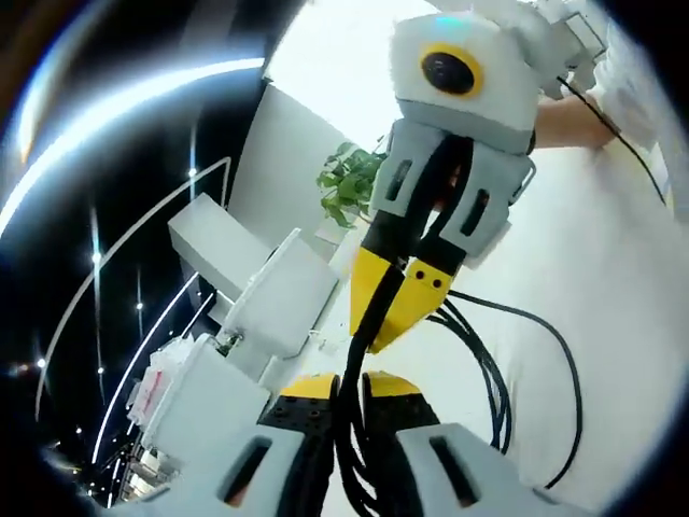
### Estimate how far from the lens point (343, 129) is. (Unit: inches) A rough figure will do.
91 in.

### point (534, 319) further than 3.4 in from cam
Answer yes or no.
yes

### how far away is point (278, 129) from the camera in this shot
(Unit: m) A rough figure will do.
Maybe 2.52 m.

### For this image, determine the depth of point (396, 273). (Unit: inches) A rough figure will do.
Around 4 in.

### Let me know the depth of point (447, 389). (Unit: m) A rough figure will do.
Roughly 0.19 m from the viewpoint.

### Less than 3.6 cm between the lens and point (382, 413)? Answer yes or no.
no

